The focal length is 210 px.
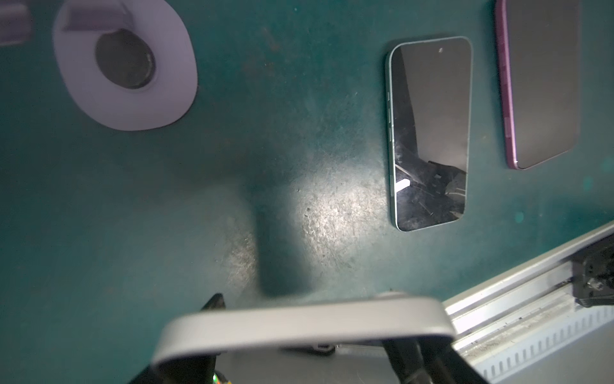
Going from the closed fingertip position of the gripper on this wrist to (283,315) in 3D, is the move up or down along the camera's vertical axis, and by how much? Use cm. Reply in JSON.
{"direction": "up", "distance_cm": 2.4}

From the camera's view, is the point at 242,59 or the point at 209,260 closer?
the point at 242,59

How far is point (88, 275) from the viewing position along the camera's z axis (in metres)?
0.166

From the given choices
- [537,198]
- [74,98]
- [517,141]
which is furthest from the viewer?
[537,198]

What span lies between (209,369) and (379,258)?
6.96 inches

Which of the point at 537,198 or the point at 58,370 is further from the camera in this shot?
the point at 537,198

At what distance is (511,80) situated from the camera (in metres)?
0.188

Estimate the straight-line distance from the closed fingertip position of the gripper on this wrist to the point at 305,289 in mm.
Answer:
113

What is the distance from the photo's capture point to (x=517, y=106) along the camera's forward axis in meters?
0.194

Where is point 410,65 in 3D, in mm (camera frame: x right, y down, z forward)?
(85, -88, 169)

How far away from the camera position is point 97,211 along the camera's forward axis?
0.521 feet

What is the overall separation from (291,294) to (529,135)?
263mm

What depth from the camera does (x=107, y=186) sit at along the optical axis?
0.514ft

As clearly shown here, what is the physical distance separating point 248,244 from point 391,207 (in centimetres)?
13.1

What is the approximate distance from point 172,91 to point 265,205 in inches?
4.01

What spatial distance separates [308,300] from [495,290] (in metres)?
0.212

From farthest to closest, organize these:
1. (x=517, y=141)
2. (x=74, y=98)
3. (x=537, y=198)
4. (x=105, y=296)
(x=537, y=198) > (x=517, y=141) > (x=105, y=296) > (x=74, y=98)

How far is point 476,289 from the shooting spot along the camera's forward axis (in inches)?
9.22

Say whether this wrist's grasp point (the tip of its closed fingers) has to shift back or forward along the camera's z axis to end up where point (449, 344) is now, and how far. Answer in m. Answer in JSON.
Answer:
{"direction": "back", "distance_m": 0.040}

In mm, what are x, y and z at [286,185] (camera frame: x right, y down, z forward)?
(-13, 1, 178)

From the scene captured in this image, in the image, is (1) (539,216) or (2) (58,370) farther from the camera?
(1) (539,216)

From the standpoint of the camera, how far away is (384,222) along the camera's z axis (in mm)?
200

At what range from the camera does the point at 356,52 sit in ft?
0.548

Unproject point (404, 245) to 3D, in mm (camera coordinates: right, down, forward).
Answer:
(98, 56, 208)

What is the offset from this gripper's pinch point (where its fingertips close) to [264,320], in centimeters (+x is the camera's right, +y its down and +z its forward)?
(-0.7, -2.3, -4.8)

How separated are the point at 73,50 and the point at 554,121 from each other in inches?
15.43

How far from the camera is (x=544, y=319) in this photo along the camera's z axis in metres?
0.252
